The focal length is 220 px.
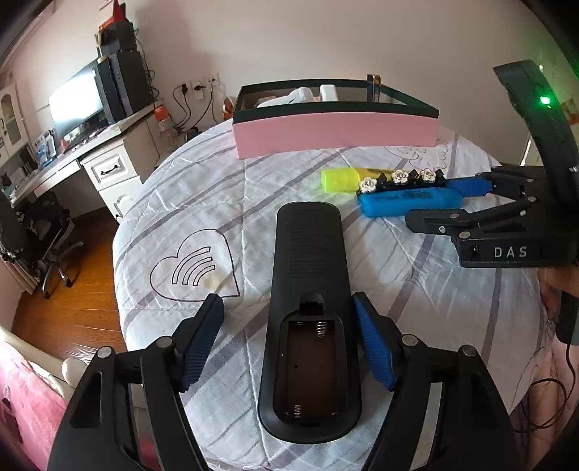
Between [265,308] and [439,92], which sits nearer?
[265,308]

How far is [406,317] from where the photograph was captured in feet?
0.34

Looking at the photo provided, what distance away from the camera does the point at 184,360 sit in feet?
0.21

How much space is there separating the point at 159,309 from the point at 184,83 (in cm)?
138.4

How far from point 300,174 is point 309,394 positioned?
7.26 inches

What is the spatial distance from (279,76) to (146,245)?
4.291ft

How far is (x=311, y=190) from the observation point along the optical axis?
0.626ft

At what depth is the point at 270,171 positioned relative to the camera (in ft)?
0.72

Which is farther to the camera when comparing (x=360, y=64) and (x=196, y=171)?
(x=360, y=64)

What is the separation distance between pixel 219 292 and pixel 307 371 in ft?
0.23

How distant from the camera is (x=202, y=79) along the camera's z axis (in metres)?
0.99

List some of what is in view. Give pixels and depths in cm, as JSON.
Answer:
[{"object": "bed", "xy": [216, 202], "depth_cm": 18.8}, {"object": "remote", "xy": [309, 311], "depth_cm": 10.2}, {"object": "hair clip", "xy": [398, 178], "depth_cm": 16.4}, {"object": "box", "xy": [334, 132], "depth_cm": 23.7}]

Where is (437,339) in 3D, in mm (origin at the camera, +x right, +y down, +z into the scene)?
(84, 55, 91)

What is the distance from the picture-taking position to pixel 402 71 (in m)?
1.02

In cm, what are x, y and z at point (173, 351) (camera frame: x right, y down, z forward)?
(-4.1, 4.2, 6.8)

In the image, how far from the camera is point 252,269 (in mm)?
136

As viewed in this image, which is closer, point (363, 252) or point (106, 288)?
point (363, 252)

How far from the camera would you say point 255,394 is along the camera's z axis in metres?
0.09
